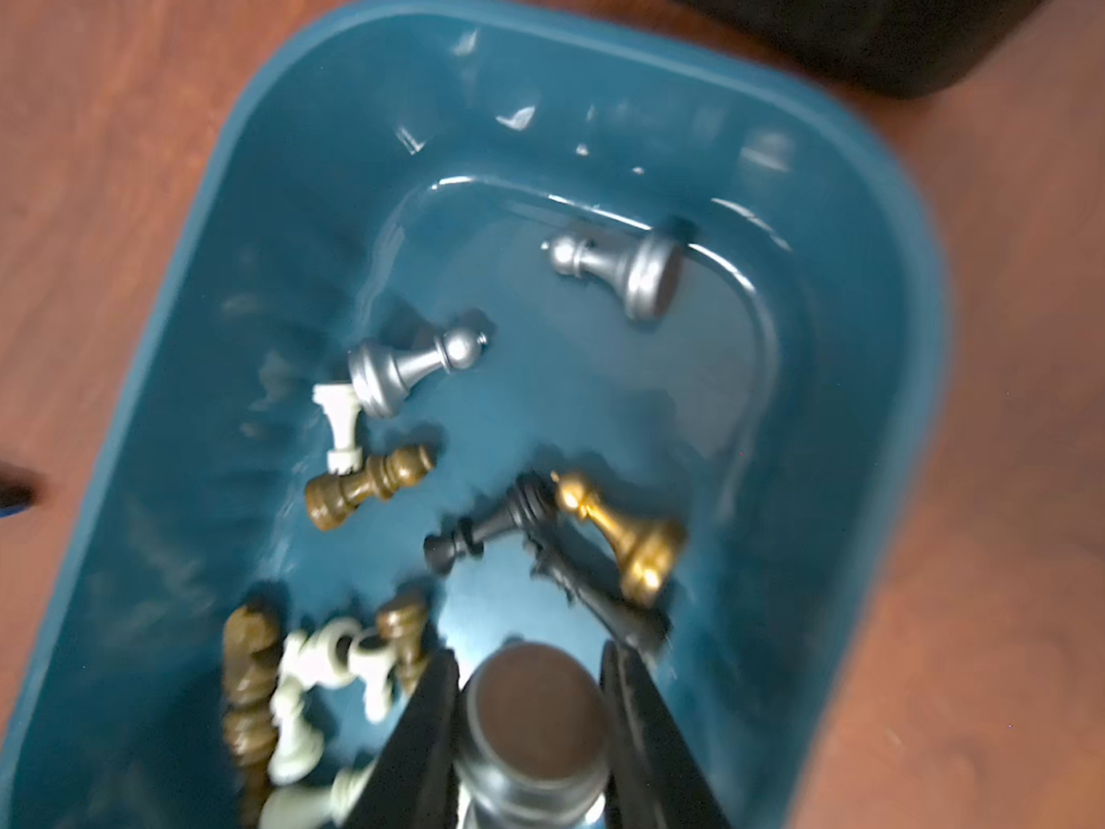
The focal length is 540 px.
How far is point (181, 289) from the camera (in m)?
0.14
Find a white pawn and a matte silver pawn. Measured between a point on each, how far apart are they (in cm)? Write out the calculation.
White pawn: at (301, 741), depth ≈ 17.4 cm
Matte silver pawn: at (385, 372), depth ≈ 16.8 cm
Difference in the image plane ≈ 11.5 cm
Depth difference = 17.4 − 16.8 = 0.6 cm
Straight-line distance = √(difference in the image plane² + depth difference²) = √(11.5² + 0.6²) = 11.5 cm
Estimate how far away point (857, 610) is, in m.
0.10
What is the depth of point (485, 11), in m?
0.12
